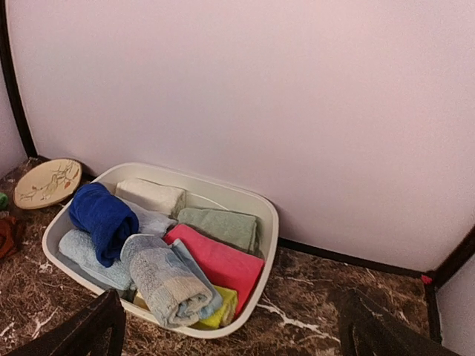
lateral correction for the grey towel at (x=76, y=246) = left
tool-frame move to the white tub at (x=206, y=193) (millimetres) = left 47, down 145, forward 361
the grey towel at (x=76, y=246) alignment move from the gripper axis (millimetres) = left 241, down 154
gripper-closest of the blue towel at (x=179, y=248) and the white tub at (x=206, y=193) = blue towel
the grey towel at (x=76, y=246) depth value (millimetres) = 338
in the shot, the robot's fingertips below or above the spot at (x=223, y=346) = above
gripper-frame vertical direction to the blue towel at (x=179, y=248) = down
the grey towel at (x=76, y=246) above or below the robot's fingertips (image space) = above
